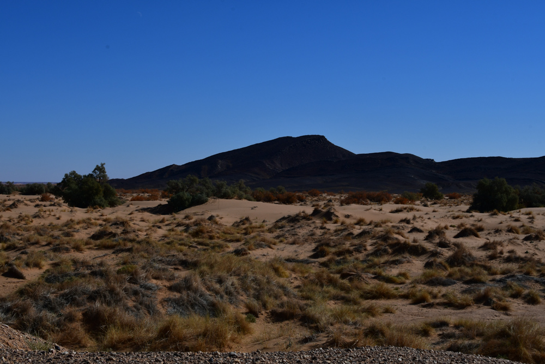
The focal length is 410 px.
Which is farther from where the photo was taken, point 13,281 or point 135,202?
point 135,202

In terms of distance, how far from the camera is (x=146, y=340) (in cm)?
744

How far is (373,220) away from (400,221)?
69.5 inches

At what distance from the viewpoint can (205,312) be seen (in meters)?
9.27

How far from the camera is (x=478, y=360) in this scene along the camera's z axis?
6.07 meters

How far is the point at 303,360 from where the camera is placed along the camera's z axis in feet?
19.7

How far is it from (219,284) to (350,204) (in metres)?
32.6

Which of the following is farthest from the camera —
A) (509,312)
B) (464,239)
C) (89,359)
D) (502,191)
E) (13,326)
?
(502,191)

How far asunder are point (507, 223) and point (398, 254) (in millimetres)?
10400

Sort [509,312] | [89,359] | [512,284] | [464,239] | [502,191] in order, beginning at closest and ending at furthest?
[89,359] → [509,312] → [512,284] → [464,239] → [502,191]

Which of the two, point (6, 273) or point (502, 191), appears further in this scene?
point (502, 191)

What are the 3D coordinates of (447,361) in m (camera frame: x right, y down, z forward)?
(2.56, 2.63, 6.03)

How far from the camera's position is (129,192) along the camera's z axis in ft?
244

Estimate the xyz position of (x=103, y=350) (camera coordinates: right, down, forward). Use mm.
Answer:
(-2968, 2944, 7227)

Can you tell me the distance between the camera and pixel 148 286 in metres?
10.0

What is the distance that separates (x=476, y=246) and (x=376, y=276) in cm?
665

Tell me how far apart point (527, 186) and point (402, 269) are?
126 ft

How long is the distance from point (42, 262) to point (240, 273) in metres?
6.09

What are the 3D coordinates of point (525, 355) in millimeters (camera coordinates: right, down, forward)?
(4064, 2782, 6613)

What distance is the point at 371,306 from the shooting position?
32.1 feet

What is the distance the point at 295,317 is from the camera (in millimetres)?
9398

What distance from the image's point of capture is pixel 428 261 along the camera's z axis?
15.4m

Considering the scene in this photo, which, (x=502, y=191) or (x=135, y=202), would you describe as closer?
(x=502, y=191)
